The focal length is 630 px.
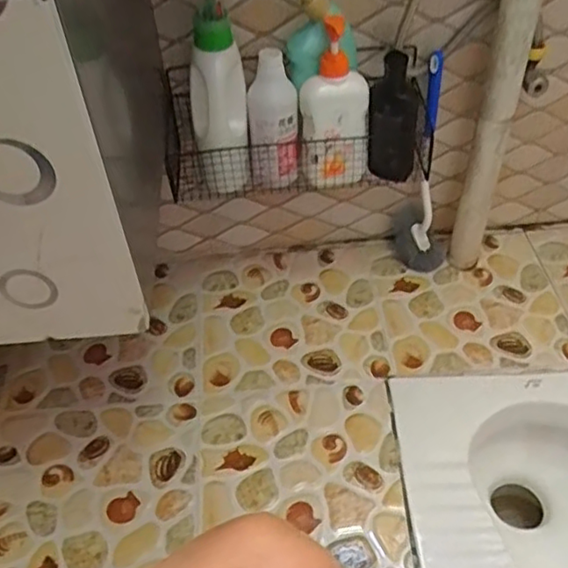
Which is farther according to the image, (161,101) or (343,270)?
(343,270)

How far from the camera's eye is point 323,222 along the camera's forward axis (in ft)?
3.637

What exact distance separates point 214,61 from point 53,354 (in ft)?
1.726

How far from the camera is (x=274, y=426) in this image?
2.944 feet

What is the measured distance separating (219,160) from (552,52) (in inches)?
19.76

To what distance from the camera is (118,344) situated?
0.997 m

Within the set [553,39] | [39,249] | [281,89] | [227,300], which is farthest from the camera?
[227,300]

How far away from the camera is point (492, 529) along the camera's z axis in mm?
779

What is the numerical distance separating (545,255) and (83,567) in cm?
87.5

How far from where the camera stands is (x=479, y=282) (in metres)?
1.069

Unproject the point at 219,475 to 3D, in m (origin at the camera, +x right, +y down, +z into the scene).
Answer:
(-0.088, 0.260, 0.846)

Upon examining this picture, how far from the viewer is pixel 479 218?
1.020 metres

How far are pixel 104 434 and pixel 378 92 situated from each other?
0.602 metres

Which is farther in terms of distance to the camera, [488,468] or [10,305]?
[488,468]

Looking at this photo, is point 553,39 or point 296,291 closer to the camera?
point 553,39

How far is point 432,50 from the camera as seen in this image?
890 millimetres

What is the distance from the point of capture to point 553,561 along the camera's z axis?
0.902 meters

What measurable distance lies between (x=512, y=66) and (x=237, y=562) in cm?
70.5

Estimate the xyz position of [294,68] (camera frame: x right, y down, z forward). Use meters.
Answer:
(0.013, -0.278, 0.820)

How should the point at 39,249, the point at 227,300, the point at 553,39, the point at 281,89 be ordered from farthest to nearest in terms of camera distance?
1. the point at 227,300
2. the point at 553,39
3. the point at 281,89
4. the point at 39,249

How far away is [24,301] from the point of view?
0.563m

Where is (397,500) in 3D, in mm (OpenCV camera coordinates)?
(147, 282, 812)

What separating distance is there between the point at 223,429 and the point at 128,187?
1.197 ft
